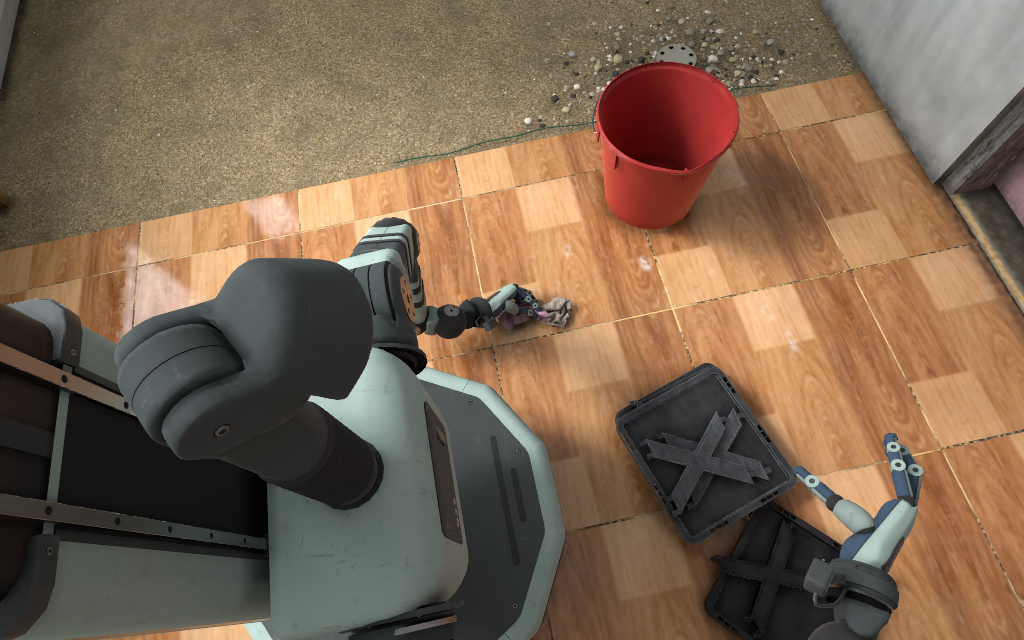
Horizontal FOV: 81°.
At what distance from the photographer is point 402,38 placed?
1697mm

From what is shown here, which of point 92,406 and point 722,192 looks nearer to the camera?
point 92,406

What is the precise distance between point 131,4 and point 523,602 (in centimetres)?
207.0

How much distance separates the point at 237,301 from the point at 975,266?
4.933 feet

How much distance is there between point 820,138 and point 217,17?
5.683 ft

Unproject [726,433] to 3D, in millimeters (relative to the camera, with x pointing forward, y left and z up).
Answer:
(1109, -399, -211)

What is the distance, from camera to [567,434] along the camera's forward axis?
1.199m

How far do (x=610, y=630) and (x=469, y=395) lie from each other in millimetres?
492

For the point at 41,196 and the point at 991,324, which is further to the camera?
the point at 41,196

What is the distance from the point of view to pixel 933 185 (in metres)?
1.377

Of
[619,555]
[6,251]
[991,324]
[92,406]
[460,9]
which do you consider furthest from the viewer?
[460,9]

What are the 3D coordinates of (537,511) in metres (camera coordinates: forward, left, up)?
(0.906, -0.039, -0.291)

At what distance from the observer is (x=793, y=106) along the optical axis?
1499mm

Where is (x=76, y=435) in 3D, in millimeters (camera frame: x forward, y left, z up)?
(386, 282, -75)

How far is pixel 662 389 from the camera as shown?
1.205 meters

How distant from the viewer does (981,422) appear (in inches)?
45.41

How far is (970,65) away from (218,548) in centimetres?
155.3

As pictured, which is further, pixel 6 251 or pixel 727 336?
pixel 6 251

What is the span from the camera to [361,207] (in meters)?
1.463

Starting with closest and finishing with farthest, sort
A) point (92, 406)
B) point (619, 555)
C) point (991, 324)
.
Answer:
point (92, 406), point (619, 555), point (991, 324)

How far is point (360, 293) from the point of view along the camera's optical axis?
35.7cm

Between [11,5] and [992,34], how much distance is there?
260.0cm

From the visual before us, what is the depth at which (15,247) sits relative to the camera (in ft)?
4.881
